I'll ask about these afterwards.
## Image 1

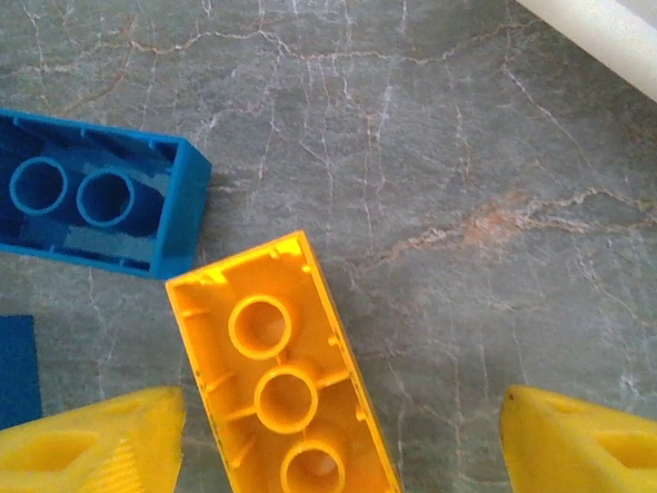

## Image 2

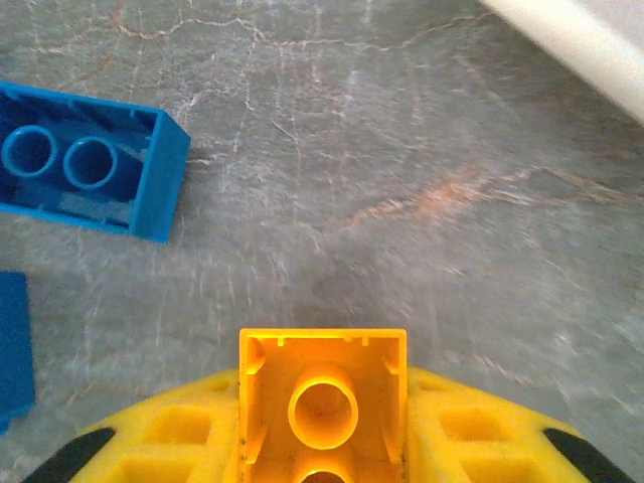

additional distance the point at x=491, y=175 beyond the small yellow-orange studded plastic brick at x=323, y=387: 0.033 metres
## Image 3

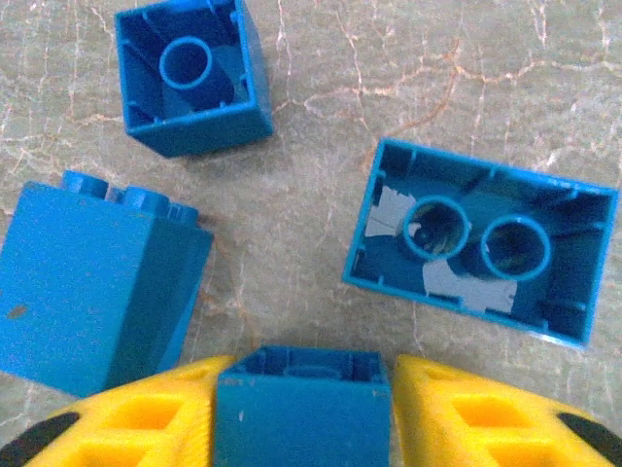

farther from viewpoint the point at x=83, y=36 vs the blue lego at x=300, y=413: The point at x=83, y=36
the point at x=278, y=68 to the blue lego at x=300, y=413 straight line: 0.091 metres
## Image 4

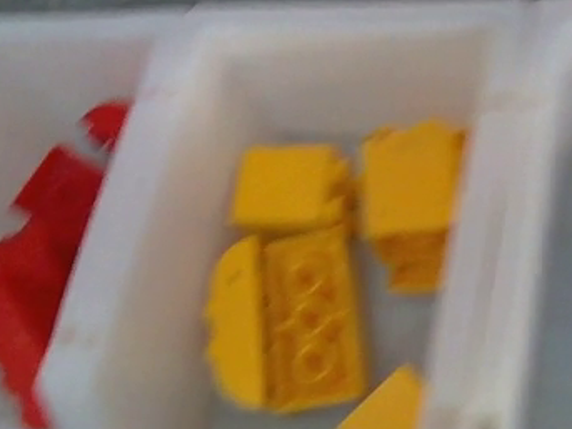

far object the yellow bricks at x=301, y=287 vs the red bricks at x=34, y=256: The red bricks
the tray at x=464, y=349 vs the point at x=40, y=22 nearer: The tray at x=464, y=349
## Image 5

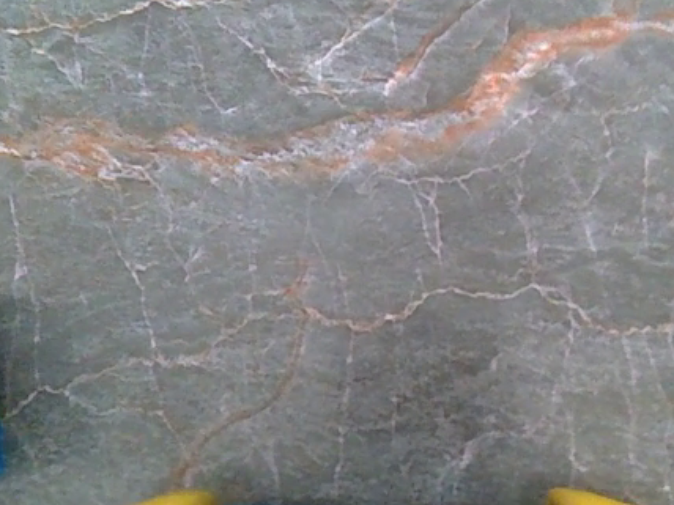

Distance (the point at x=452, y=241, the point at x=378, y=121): 0.025 metres
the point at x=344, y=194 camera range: 0.106 metres
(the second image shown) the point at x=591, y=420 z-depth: 0.107 metres
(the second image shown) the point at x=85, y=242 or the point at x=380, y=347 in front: The point at x=380, y=347
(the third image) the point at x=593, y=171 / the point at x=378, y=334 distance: 0.069 metres
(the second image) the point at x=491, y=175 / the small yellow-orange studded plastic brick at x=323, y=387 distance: 0.077 metres
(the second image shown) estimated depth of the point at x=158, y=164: 0.097 metres
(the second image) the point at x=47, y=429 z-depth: 0.110 metres
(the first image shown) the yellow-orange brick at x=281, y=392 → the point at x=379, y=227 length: 0.048 metres
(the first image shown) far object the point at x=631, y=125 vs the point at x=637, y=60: The point at x=631, y=125
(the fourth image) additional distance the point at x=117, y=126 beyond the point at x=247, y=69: 0.052 metres
